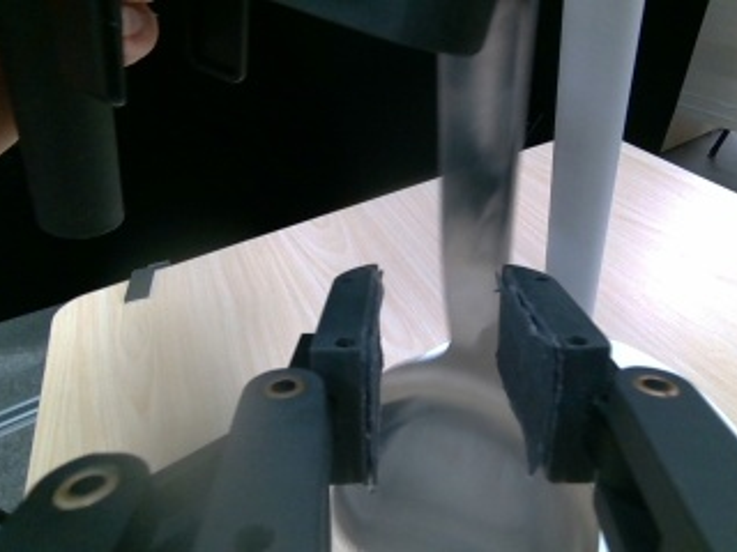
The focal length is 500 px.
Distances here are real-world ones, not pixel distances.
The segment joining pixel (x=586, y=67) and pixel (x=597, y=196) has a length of 38 millimeters.
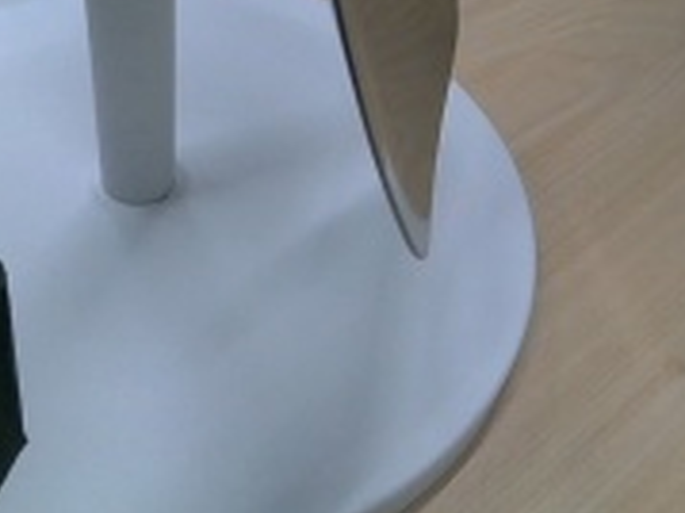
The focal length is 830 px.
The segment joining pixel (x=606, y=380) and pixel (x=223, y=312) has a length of 95 millimeters.
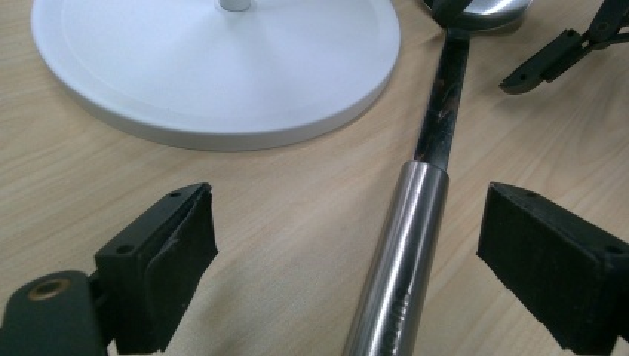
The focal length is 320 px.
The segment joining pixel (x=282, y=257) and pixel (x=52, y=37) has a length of 160 millimeters.
